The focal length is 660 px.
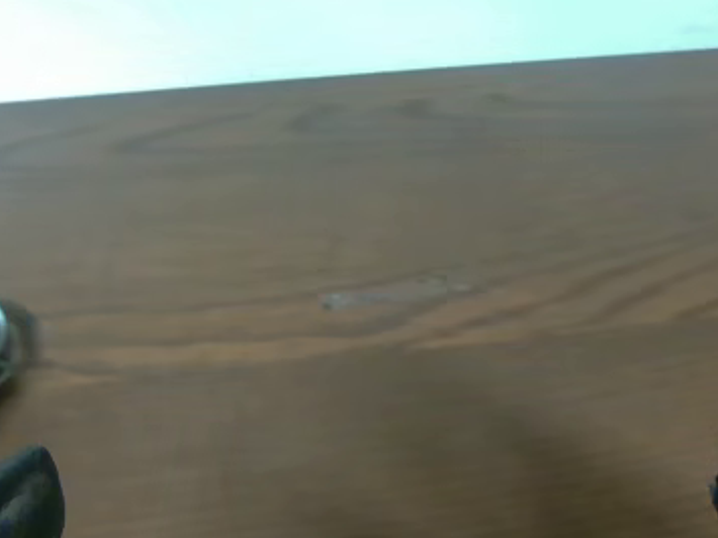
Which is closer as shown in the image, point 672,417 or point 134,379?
point 672,417

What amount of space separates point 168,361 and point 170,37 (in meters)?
0.35

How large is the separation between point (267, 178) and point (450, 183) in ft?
0.42

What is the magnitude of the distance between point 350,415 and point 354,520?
0.172 ft

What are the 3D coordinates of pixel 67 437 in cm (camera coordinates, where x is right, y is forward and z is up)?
(-13.2, 30.0, -7.6)

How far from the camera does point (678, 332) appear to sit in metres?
0.33

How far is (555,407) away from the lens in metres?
0.30

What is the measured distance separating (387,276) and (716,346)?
0.576 feet

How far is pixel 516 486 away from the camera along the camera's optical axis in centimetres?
26.9

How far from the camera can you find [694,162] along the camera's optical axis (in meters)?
0.46

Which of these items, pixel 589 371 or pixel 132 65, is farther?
pixel 132 65

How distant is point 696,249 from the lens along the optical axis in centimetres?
38.3

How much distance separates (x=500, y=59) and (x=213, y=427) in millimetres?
456

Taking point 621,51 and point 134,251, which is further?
point 621,51

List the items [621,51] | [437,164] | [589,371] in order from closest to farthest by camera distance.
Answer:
[589,371] → [437,164] → [621,51]

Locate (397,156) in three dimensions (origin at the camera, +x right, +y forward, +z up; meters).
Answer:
(0.029, 0.484, 0.083)

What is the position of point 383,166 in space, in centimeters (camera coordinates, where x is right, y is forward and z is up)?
(1.8, 47.2, 7.3)

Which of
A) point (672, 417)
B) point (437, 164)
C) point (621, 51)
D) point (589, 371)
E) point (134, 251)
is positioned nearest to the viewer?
point (672, 417)

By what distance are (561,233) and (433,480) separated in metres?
0.19

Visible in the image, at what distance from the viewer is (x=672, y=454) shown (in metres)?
0.28

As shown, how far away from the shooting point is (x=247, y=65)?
1.942 ft

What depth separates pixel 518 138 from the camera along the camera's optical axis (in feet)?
1.64

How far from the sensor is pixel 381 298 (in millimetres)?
364
